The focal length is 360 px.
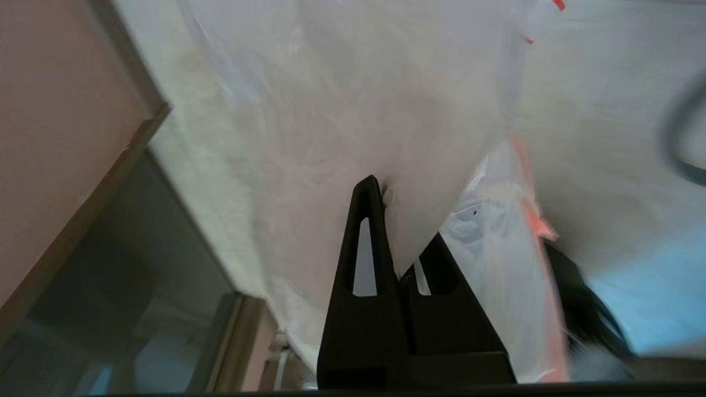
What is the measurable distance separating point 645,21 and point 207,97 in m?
0.533

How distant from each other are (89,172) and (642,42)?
25.49 inches

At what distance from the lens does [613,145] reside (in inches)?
18.71

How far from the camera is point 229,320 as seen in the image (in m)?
0.959

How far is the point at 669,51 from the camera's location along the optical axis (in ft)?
1.228

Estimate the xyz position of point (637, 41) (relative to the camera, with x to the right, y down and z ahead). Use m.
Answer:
(0.297, -0.167, 0.372)

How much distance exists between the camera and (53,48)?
1.351 feet

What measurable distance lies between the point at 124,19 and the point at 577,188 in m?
0.693

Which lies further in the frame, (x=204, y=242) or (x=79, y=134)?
(x=204, y=242)

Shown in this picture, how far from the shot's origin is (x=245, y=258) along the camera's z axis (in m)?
0.849

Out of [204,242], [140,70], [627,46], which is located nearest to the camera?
[627,46]

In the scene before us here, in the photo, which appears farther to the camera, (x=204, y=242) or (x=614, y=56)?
(x=204, y=242)

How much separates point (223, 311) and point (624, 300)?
0.962 metres

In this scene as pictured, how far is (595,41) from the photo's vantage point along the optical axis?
0.379 meters

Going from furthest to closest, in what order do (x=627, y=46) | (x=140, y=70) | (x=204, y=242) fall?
1. (x=204, y=242)
2. (x=140, y=70)
3. (x=627, y=46)

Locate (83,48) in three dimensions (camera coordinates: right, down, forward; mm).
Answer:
(-337, -193, 451)

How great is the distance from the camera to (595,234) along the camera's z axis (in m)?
0.625

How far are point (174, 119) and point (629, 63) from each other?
0.610 m

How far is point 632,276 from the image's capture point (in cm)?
70.7

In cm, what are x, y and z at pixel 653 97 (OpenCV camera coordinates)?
(35.0, -12.2, 41.5)

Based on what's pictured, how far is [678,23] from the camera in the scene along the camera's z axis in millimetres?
355

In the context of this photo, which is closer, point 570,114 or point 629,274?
point 570,114

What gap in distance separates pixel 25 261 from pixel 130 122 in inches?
8.90
